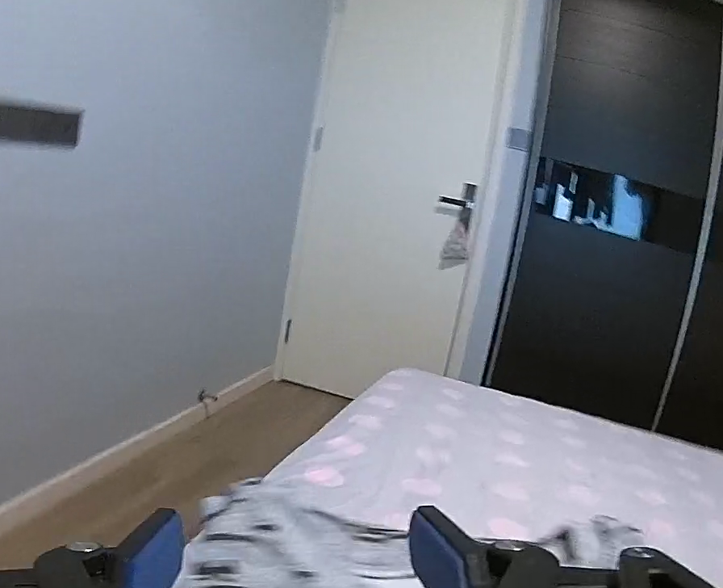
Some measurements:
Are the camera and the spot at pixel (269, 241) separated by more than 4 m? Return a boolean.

false

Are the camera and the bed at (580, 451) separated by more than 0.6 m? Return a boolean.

true

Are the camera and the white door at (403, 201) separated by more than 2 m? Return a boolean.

true

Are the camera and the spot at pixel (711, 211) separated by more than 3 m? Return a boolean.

false

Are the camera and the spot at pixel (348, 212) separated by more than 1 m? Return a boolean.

true

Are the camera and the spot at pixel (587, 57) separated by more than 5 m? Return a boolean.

false

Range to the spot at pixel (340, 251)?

2.66 m

